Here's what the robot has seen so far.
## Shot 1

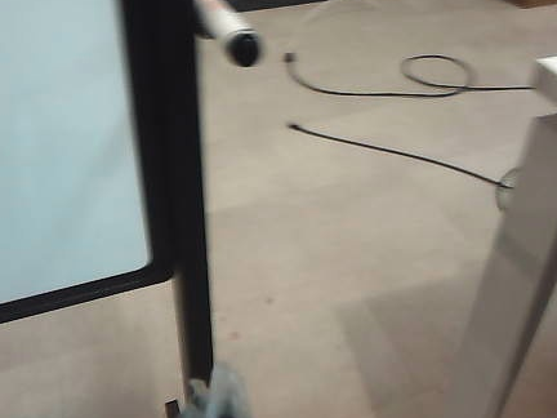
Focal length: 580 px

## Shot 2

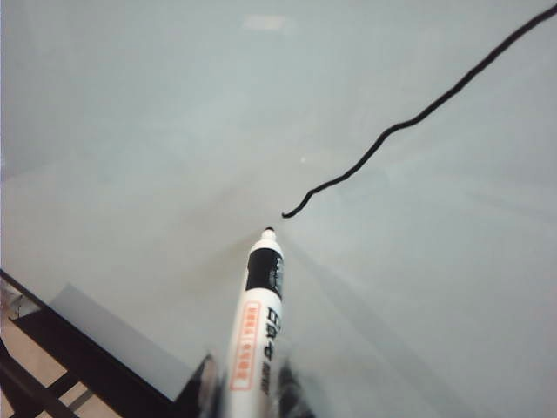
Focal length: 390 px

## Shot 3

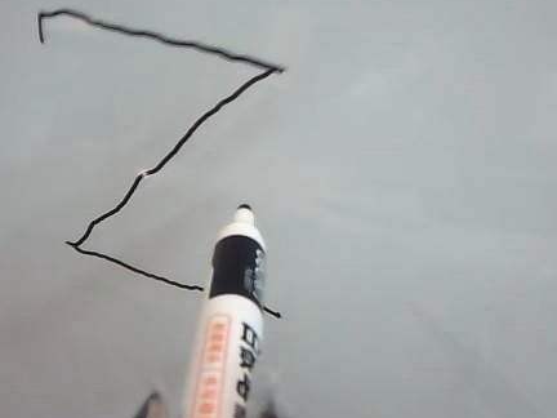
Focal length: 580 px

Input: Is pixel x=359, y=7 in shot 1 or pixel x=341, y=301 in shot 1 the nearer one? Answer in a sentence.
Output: Between pixel x=341, y=301 in shot 1 and pixel x=359, y=7 in shot 1, the nearer to the camera turns out to be pixel x=341, y=301 in shot 1.
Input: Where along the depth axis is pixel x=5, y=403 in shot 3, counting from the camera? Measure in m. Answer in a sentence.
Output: The range from the camera to pixel x=5, y=403 in shot 3 is 0.52 m.
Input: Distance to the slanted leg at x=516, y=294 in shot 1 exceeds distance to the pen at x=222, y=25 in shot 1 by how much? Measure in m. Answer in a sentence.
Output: The camera's distance to the slanted leg at x=516, y=294 in shot 1 is greater than its distance to the pen at x=222, y=25 in shot 1 by 0.29 m.
